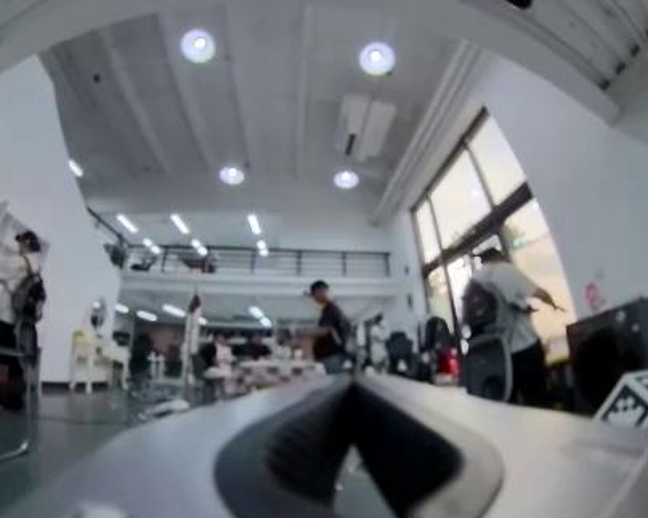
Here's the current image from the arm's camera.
The distance of the surface at (374, 34) from the surface at (234, 93) is about 3.15 meters.
The distance of the surface at (530, 250) from the surface at (275, 90) is about 5.59 meters.
The distance of the surface at (247, 40) from the surface at (390, 318) is about 7.16 meters.
Of the surface at (390, 318) and the surface at (465, 71), the lower depth value goes to the surface at (465, 71).
In this image, the depth of the surface at (530, 250) is roughly 2.55 meters.
Looking through the camera, the surface at (374, 34) is about 3.36 meters away.
In camera coordinates, the surface at (275, 90) has a depth of 4.58 meters.
As for the surface at (247, 40) and the surface at (234, 93), the farther away is the surface at (234, 93).
